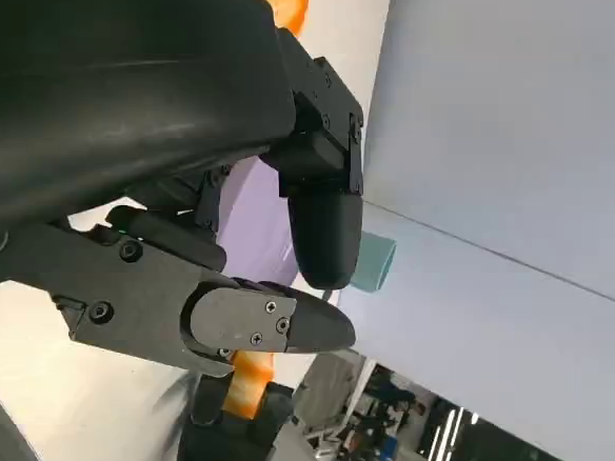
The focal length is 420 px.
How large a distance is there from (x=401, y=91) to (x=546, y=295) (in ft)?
1.249

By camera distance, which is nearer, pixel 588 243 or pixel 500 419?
pixel 588 243

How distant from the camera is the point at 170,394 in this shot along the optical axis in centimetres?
35.3

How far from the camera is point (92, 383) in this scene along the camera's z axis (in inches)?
9.94

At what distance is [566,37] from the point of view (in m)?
0.465

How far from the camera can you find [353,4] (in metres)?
0.426

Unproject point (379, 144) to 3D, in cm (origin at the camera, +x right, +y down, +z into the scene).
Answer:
(11.6, -13.8, 67.3)

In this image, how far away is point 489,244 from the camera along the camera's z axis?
2.136ft

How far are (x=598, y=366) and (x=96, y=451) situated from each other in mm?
703

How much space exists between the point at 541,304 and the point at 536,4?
426mm

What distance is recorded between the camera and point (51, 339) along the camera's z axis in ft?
0.689

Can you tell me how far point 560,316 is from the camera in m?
0.638

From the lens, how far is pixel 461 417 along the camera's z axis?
3.484 metres

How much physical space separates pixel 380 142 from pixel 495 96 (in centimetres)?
18.4

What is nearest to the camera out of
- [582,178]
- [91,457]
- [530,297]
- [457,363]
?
[91,457]

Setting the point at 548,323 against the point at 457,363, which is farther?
the point at 457,363

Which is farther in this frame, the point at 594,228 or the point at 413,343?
the point at 413,343

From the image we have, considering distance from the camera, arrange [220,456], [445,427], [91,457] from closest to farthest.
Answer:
1. [91,457]
2. [220,456]
3. [445,427]

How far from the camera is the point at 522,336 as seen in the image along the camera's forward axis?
2.274 ft

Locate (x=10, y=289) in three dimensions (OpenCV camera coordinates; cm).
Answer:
(-13.2, 2.6, 17.9)

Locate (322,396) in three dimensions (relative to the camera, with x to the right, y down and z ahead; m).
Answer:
(0.115, 1.257, 3.100)

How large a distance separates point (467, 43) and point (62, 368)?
0.548 metres

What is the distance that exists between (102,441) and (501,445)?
3894 millimetres
